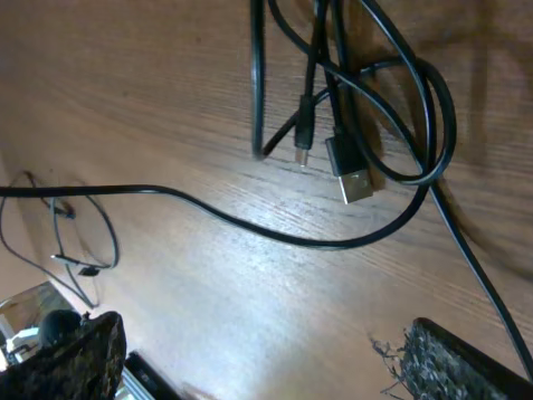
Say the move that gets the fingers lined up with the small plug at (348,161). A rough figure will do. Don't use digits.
Right: three centimetres / up: two centimetres.
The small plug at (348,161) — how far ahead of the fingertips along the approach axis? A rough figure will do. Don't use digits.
Seven centimetres.
